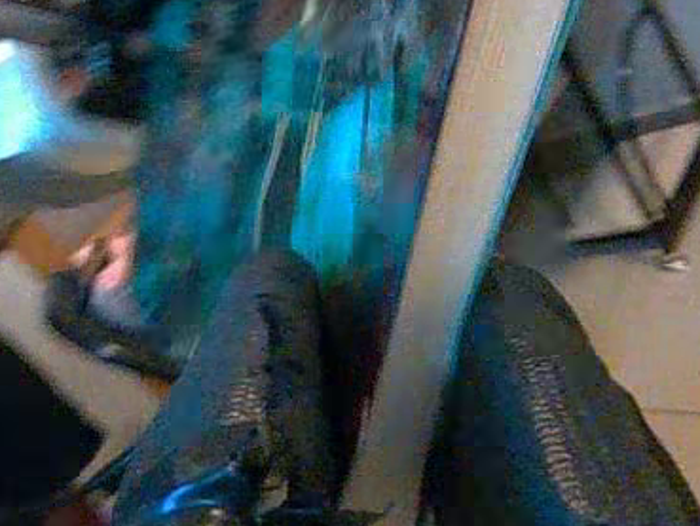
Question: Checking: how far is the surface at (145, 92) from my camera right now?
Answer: 20.1 centimeters

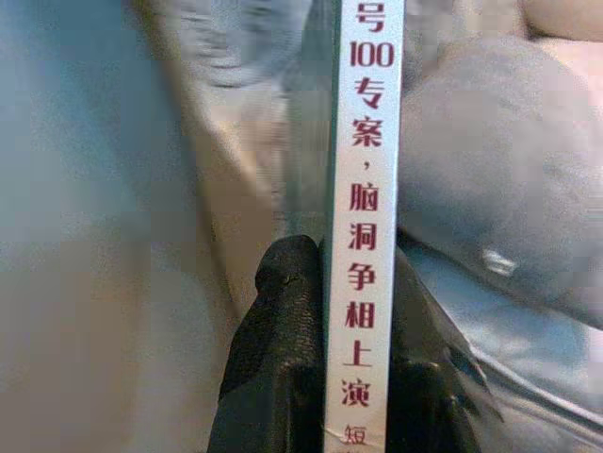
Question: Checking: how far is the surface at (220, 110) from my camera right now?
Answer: 25.3 centimeters

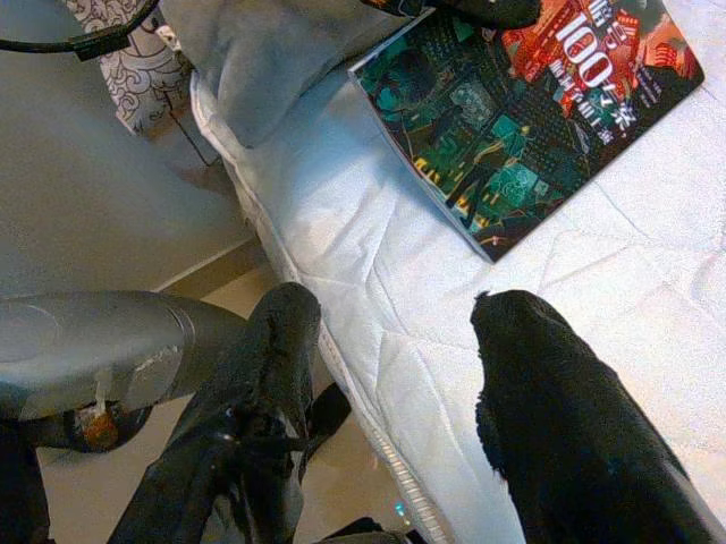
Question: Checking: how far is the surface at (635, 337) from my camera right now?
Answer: 22.9 centimeters

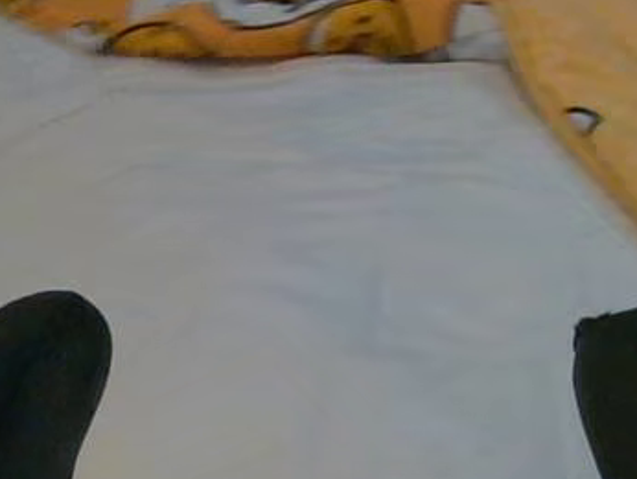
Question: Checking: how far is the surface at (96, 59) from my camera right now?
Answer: 81.9 centimeters

